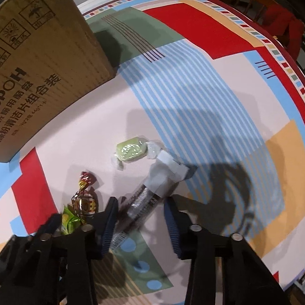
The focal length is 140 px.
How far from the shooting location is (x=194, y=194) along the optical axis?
122mm

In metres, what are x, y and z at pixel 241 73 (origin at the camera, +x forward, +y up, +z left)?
(0.134, 0.098, -0.111)

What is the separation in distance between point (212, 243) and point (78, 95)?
18.2 centimetres

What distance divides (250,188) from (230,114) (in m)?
0.076

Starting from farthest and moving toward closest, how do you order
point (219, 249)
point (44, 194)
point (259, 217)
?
point (44, 194) > point (259, 217) > point (219, 249)

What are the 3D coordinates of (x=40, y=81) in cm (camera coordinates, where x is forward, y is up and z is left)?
(9.0, 6.7, 9.9)

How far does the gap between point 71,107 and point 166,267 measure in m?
0.209

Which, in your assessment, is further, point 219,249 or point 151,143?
point 151,143

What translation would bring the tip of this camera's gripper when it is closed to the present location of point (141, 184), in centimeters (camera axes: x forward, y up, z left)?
(0.2, 1.6, 0.0)

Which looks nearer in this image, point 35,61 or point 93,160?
point 35,61

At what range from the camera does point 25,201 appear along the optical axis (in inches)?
5.47

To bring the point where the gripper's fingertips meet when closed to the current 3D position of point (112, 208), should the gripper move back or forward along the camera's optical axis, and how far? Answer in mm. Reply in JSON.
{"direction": "back", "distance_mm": 29}

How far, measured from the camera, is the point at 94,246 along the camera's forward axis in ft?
0.203

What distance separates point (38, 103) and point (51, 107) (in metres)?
0.020

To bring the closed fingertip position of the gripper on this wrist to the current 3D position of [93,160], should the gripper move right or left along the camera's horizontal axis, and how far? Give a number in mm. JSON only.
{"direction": "left", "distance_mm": 49}

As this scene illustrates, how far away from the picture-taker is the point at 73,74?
0.109 m

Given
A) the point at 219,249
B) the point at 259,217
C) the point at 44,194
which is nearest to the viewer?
the point at 219,249

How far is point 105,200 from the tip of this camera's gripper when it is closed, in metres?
0.036

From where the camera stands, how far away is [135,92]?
142mm

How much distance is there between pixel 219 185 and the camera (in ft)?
0.397

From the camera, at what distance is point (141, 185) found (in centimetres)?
12.8

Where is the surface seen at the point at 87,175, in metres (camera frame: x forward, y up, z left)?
(0.132, -0.022, 0.064)

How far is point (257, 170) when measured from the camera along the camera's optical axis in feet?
0.387

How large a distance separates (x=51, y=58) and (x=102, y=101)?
7.6cm

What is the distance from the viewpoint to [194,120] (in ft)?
0.432

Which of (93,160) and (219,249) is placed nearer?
(219,249)

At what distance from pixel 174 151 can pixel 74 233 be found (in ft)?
0.335
